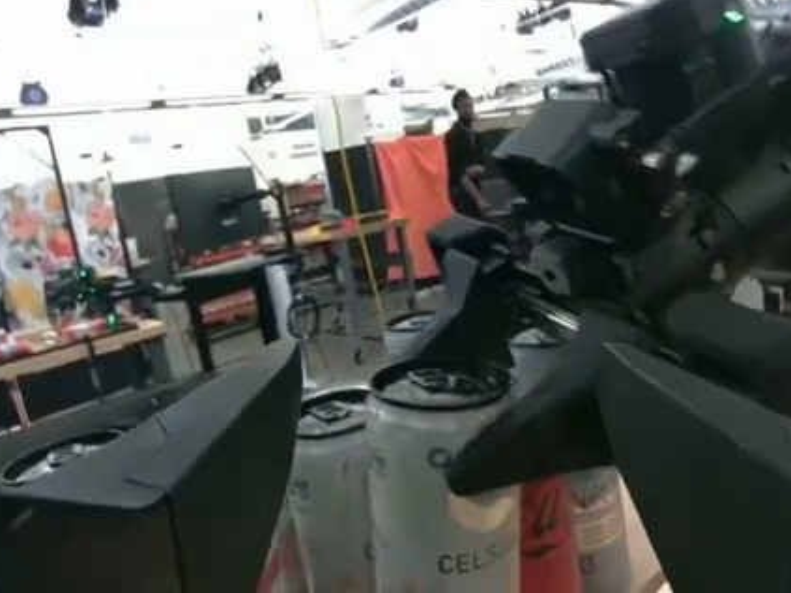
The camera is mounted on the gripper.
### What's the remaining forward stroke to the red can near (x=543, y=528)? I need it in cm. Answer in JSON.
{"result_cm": 13.0}

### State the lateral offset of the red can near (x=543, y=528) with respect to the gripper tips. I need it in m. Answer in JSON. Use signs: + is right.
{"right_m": 0.059}

